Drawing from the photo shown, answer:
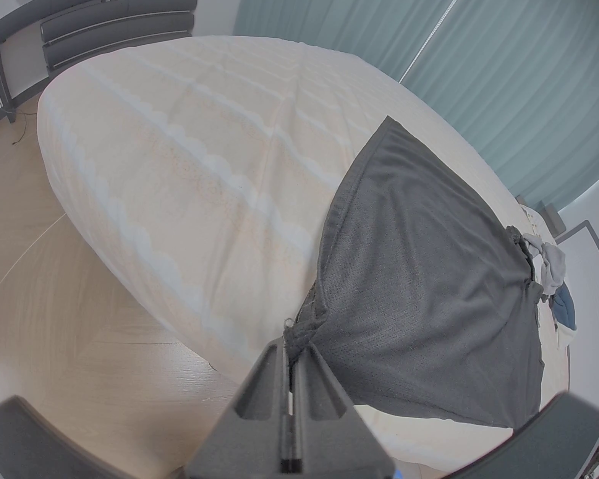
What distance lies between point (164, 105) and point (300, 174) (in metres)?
0.154

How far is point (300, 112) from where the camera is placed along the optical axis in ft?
0.727

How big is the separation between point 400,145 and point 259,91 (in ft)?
0.734

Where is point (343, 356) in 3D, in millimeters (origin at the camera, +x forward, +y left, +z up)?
(99, -25, -65)

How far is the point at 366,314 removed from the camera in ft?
0.383

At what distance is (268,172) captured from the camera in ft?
0.492

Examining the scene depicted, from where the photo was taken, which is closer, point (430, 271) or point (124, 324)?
point (430, 271)

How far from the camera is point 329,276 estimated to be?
12.4 cm

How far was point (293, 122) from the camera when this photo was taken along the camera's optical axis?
0.665ft

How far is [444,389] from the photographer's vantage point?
11.0 cm

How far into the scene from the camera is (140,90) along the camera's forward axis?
0.478 feet

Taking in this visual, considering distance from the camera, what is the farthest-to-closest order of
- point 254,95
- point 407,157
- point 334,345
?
point 407,157 > point 254,95 > point 334,345

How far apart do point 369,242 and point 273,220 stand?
7.6 centimetres

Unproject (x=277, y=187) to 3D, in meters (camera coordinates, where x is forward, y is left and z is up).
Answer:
(0.147, 0.016, 0.039)

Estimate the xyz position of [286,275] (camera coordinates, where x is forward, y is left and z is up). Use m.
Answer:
(0.118, 0.008, -0.021)

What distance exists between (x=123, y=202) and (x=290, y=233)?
0.117 metres

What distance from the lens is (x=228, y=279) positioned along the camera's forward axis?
0.349 ft

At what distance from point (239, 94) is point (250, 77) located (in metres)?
0.075

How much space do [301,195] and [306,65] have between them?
432 millimetres

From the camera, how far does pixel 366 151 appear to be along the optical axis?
0.228 meters

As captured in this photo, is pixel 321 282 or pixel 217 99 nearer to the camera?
pixel 321 282

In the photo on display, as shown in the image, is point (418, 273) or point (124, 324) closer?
point (418, 273)

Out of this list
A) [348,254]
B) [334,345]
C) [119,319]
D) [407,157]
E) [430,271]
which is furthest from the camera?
[119,319]
